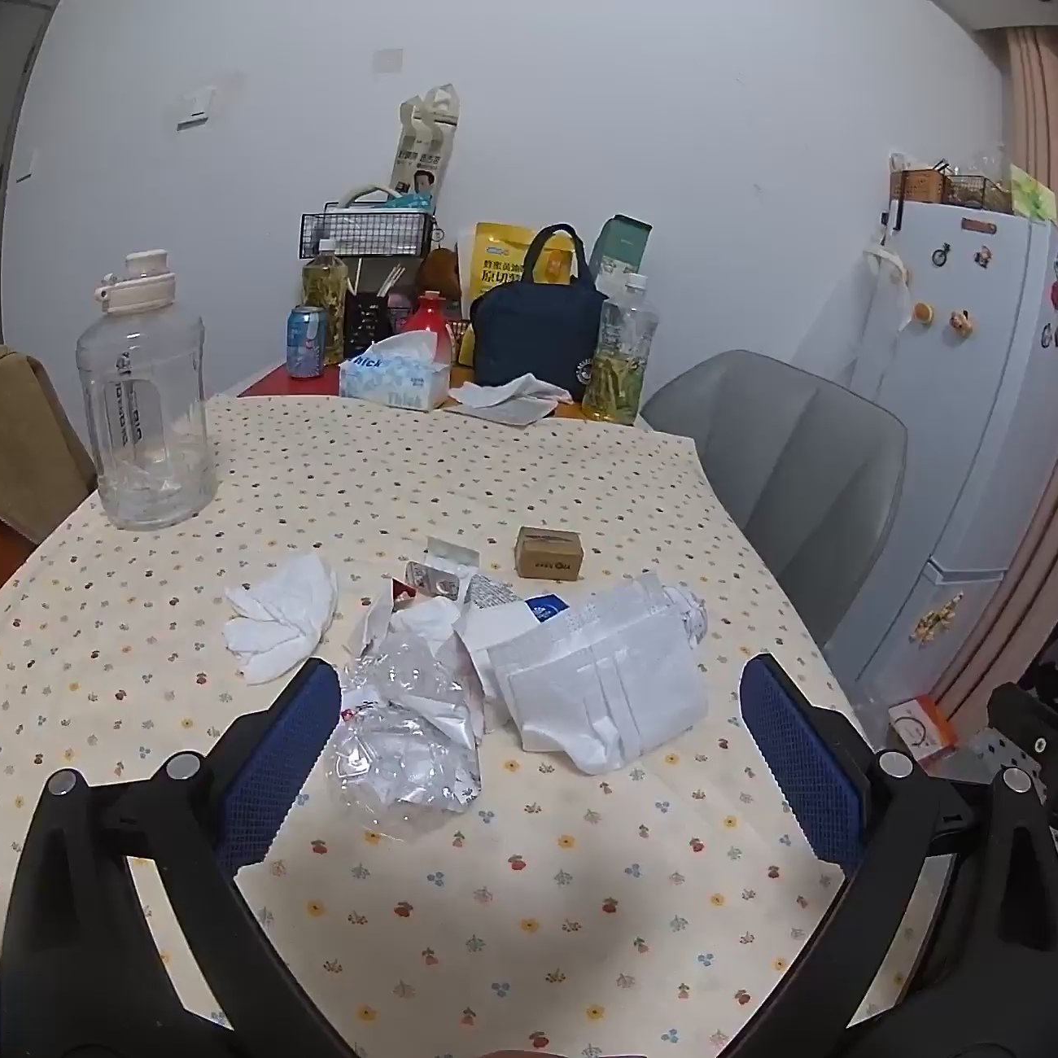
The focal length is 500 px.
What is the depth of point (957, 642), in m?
1.046
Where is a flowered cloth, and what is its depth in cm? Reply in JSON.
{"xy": [496, 880], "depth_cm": 17.8}
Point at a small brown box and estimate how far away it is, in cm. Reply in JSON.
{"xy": [548, 552], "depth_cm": 36.7}
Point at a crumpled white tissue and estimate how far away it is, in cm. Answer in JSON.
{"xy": [285, 619], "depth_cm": 27.3}
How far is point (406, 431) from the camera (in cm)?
58.3
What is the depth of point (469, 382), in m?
0.782
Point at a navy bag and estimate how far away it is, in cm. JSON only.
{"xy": [537, 326], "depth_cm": 74.4}
